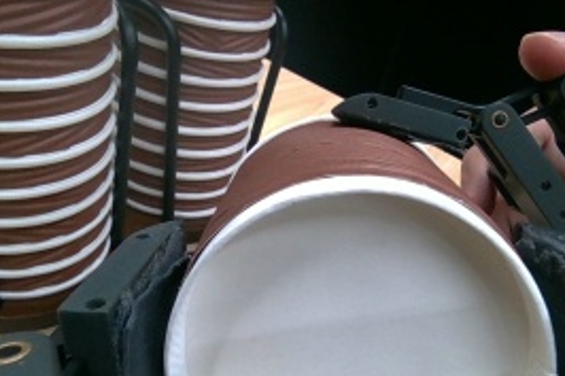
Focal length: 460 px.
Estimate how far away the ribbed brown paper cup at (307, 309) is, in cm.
7.6
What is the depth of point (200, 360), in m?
0.083
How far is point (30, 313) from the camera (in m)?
0.203
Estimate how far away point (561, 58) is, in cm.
12.4
